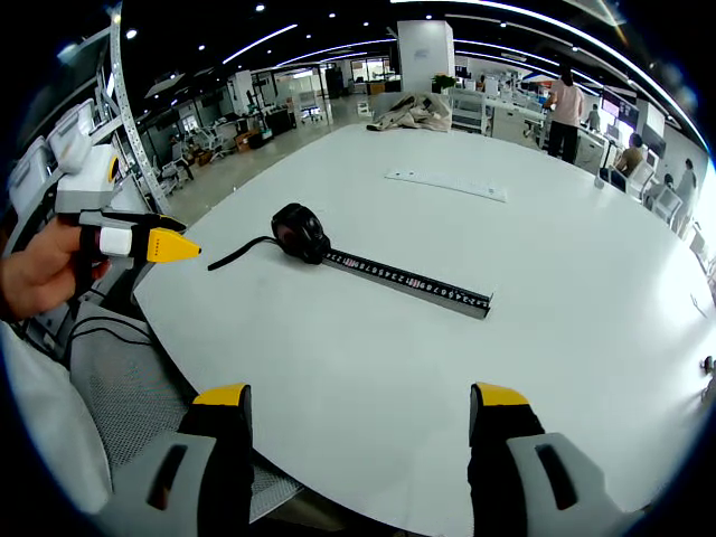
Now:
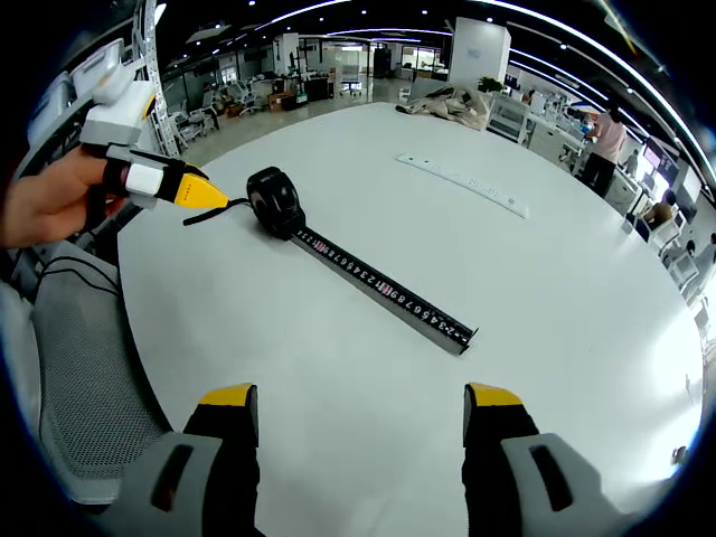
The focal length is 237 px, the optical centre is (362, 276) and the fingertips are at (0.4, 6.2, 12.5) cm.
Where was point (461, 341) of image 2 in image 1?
[483, 307]
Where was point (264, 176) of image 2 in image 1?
[289, 212]
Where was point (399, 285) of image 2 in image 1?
[425, 277]
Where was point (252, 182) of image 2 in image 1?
[276, 220]
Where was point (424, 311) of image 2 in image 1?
[449, 292]
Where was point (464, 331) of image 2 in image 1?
[483, 299]
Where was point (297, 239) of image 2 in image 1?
[327, 261]
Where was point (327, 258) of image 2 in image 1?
[359, 271]
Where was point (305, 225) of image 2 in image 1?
[331, 248]
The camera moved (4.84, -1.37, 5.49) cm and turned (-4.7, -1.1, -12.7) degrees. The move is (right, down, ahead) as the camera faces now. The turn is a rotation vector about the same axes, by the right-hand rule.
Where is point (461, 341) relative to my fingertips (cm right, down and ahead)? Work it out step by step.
Match in image 1: (483, 307)
Lens distortion: small
Corrected for the turn = (483, 307) rotated by (4.7, 1.1, 12.7) degrees = (480, 314)
Parallax in y = 314 - 341 = -27 px
Pixels from centre = 314 - 276 = 38 px
Depth = (focal length * move down - pixels from centre * move ahead) / parallax = (237 * (-1.37) - 38 * 5.49) / (-27) = (-324.69 - 208.62) / (-27) = -533.31 / (-27) = 19.8 cm
Right of the camera ~ 9.1 cm
Down from the camera ~ 6.0 cm
From the fingertips = (right, down, depth) - fingertips = (9.1, 6.0, 19.8) - (0.4, 6.2, 12.5) = (8.7, -0.2, 7.3) cm
Between the fingers? no
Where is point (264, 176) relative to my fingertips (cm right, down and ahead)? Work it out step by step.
Match in image 1: (289, 212)
Lens distortion: too large to triangulate
Estimated depth ~ 25.9 cm
Right of the camera ~ -12.2 cm
Down from the camera ~ -12.5 cm
From the fingertips = (right, down, depth) - fingertips = (-12.2, -12.5, 25.9) - (0.4, 6.2, 12.5) = (-12.6, -18.7, 13.4) cm
Between the fingers? no
